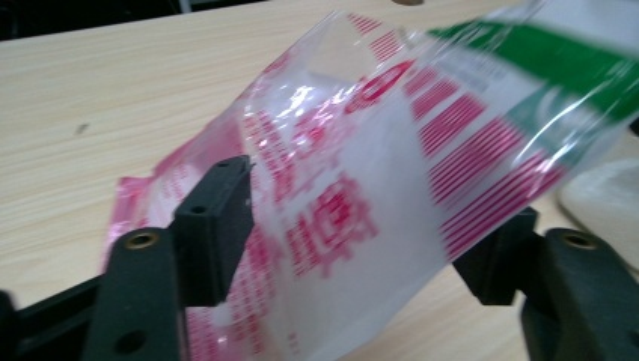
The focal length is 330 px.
farther from viewpoint pixel 113,97 vs pixel 112,223: pixel 113,97
depth to pixel 142,57: 348 mm
3D distance between pixel 94,176 and pixel 116,48: 210 mm
closer to camera (pixel 94,176 vs pixel 145,86): pixel 94,176
